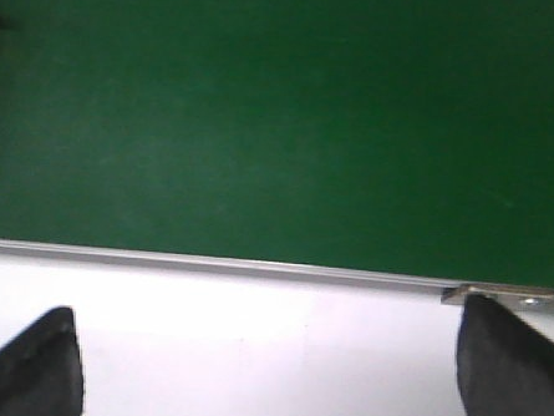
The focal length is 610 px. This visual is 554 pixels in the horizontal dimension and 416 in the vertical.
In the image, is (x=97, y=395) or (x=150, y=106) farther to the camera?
(x=97, y=395)

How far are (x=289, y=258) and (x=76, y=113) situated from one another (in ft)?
0.363

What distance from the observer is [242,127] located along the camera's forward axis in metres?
0.252

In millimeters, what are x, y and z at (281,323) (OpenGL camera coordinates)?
(2, -57, -306)

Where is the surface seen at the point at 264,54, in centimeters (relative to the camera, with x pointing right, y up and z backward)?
(-0.5, 6.5, -25.8)

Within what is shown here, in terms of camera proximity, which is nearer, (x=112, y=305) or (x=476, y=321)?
(x=476, y=321)

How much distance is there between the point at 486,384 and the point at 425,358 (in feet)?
0.664

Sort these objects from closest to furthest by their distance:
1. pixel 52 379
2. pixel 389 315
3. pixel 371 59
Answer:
pixel 52 379 → pixel 371 59 → pixel 389 315

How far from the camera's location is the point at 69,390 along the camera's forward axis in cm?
10.6

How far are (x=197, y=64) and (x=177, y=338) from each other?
0.136m

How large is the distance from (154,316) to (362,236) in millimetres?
126

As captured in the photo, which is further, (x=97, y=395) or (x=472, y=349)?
(x=97, y=395)

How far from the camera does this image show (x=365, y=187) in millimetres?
243

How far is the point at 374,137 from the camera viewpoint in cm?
24.7

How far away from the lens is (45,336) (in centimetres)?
9.9

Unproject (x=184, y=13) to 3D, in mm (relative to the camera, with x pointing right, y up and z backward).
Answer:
(-40, 85, -265)

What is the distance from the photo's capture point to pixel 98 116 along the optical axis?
10.20 inches

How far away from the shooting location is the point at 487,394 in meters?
0.104

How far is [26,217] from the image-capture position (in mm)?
253

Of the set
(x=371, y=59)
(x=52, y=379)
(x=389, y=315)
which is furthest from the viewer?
(x=389, y=315)

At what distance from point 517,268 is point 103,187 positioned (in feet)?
0.540

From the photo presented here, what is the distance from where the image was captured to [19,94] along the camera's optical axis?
0.265 m

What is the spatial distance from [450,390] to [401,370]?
0.92 inches
